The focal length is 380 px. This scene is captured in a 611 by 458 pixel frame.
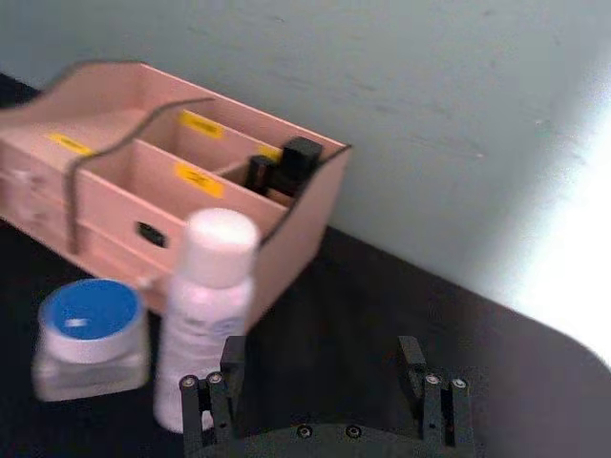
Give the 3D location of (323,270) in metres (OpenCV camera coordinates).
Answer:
(0.022, 0.046, 0.420)

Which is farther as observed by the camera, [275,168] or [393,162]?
[393,162]

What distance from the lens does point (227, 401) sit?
128 mm

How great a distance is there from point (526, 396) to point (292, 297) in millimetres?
234

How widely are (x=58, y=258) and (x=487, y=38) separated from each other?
1.511 ft

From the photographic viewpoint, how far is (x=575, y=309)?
44.2cm

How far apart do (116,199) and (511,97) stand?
1.277 feet

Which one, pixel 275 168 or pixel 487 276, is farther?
pixel 487 276

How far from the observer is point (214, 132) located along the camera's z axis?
0.369m

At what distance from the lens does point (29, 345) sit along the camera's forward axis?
25.8 centimetres

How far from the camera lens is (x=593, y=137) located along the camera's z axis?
1.222ft

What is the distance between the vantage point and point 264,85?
1.601 ft

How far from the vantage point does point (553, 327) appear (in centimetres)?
46.0

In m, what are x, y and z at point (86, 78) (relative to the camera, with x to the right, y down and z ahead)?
(-0.225, -0.157, 0.387)

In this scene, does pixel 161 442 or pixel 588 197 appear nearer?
pixel 161 442

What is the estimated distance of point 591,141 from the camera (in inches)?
14.72

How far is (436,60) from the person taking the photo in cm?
40.0

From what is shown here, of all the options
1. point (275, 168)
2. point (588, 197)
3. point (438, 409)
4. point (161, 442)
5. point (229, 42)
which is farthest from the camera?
point (229, 42)

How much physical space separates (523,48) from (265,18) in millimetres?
287

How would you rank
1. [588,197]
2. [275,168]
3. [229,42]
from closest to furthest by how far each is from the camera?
[275,168] → [588,197] → [229,42]

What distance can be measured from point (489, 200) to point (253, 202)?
0.940 feet

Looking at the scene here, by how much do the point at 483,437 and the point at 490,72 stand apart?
0.343 m

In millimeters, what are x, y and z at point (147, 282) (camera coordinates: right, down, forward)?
(-126, 44, 304)
